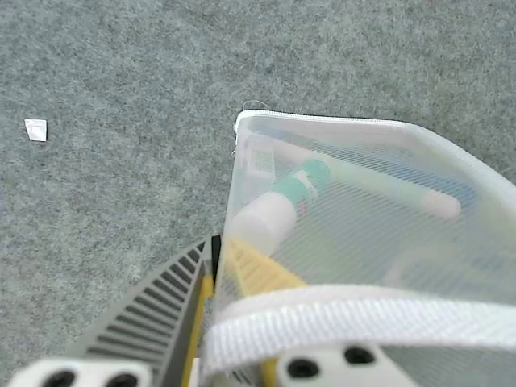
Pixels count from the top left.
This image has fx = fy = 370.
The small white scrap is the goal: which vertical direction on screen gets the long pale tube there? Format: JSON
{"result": "up"}
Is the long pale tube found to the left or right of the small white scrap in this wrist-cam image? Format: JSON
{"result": "right"}
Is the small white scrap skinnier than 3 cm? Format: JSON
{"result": true}
